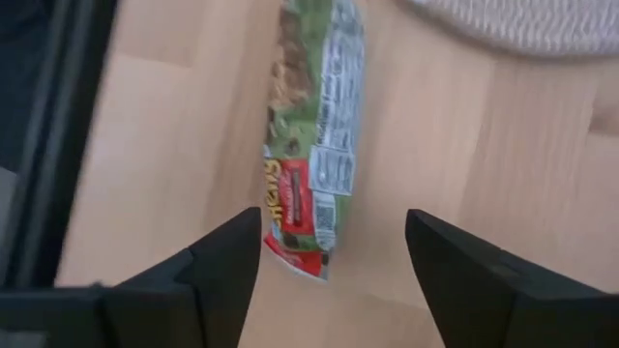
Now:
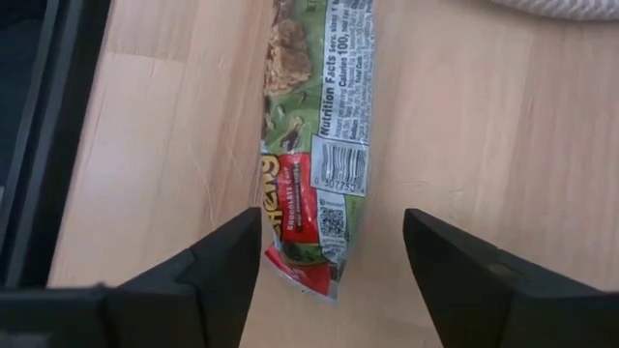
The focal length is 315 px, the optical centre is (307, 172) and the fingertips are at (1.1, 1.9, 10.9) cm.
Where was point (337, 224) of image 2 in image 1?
[329, 219]
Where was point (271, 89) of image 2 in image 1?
[275, 103]
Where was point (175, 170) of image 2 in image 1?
[183, 164]
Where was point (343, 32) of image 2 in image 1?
[339, 56]
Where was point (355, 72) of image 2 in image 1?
[347, 90]
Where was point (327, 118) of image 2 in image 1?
[322, 129]
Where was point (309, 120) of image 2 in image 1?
[307, 131]
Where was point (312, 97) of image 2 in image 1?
[311, 111]
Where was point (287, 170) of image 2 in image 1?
[288, 173]
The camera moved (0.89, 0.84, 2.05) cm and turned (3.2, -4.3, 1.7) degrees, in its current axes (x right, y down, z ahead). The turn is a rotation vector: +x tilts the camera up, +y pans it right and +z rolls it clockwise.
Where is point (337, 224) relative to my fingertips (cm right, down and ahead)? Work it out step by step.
Match in image 1: (329, 219)
Lens distortion: small
Corrected for the turn = (329, 219) rotated by (-3.2, 4.3, -1.7) degrees = (355, 237)
Disparity in x = 355 - 337 = 18 px
Pixels from centre = 355 - 307 = 48 px
Depth = (focal length * move right - pixels from centre * move ahead) / disparity = (315 * 0.89 - 48 * 2.05) / 18 = (280.35 - 98.4) / 18 = 181.95 / 18 = 10.1 cm
Right of the camera = (x - centre x) * depth / focal length = (337 - 307) * 10.1 / 315 = 1.0 cm
Down from the camera = (y - centre y) * depth / focal length = (224 - 172) * 10.1 / 315 = 1.7 cm
From the fingertips = (right, down, depth) - fingertips = (1.0, 1.7, 10.1) - (1.1, 1.9, 10.9) = (-0.1, -0.2, -0.8) cm
Is that point where the fingertips would close? yes
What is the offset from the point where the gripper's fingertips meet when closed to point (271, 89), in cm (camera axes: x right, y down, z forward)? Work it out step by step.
Match in image 1: (275, 103)
Lens distortion: small
Corrected for the turn = (275, 103) rotated by (-3.2, 4.3, -1.7) degrees = (297, 122)
Disparity in y = 122 - 89 = 33 px
Pixels from centre = 122 - 172 = -50 px
Depth = (focal length * move down - pixels from centre * move ahead) / disparity = (315 * 0.84 - (-50) * 2.05) / 33 = (264.6 - (-102.5)) / 33 = 367.1 / 33 = 11.1 cm
Right of the camera = (x - centre x) * depth / focal length = (271 - 307) * 11.1 / 315 = -1.3 cm
Down from the camera = (y - centre y) * depth / focal length = (89 - 172) * 11.1 / 315 = -2.9 cm
From the fingertips = (right, down, depth) - fingertips = (-1.3, -2.9, 11.1) - (1.1, 1.9, 10.9) = (-2.4, -4.8, 0.2) cm
Is that point where the fingertips would close? no
